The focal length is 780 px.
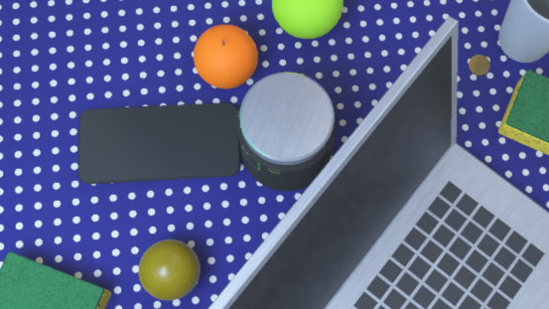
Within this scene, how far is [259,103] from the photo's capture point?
663 mm

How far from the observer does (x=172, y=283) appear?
67.4cm

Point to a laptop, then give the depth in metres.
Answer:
[407,279], 0.708 metres

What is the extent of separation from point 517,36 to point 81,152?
1.399 feet

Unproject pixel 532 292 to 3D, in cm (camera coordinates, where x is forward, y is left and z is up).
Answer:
(70.4, -23.7, -12.7)

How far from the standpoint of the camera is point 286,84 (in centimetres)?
66.7

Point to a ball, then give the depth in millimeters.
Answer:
(169, 269), 673 millimeters

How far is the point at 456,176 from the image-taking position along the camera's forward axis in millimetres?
735

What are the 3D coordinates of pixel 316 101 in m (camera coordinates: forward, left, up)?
(0.663, -0.035, 0.045)

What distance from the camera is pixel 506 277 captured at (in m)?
0.707

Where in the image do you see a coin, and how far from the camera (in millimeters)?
(479, 65), 777 millimeters

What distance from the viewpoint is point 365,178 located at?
1.937 ft

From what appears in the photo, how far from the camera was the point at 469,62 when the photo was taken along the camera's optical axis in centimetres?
77.8

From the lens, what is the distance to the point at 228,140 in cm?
75.1
